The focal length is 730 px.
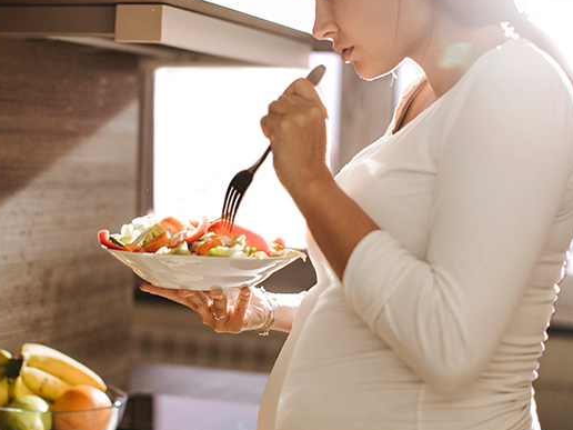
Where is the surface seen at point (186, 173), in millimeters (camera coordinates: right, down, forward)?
(-328, -134, 2364)

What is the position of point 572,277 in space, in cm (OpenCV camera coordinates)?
(91, 20, 236)

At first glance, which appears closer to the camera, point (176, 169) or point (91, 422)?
point (91, 422)

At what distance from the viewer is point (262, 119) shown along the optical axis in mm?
726

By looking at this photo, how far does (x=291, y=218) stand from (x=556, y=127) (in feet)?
5.25

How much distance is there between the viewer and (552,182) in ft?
1.96

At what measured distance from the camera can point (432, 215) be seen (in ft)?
2.07

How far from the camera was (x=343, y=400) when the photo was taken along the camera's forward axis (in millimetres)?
717

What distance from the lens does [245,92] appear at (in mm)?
2337

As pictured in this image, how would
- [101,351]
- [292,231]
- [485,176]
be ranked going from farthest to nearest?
[292,231] → [101,351] → [485,176]

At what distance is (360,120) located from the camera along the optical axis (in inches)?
79.6

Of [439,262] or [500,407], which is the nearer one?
[439,262]

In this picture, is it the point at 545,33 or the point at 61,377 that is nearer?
the point at 545,33

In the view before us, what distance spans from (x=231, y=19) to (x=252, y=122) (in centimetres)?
118

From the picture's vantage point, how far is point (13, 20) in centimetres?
103

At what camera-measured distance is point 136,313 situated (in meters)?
2.61

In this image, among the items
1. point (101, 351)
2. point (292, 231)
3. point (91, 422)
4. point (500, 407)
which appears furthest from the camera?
point (292, 231)

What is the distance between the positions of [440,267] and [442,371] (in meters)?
0.09

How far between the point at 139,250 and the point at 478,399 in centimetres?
42

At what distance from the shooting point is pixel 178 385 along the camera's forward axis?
1.68m

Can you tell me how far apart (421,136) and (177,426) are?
89cm

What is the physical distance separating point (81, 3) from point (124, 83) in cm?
57

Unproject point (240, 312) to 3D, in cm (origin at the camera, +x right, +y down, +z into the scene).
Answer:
(-6, 13, 99)
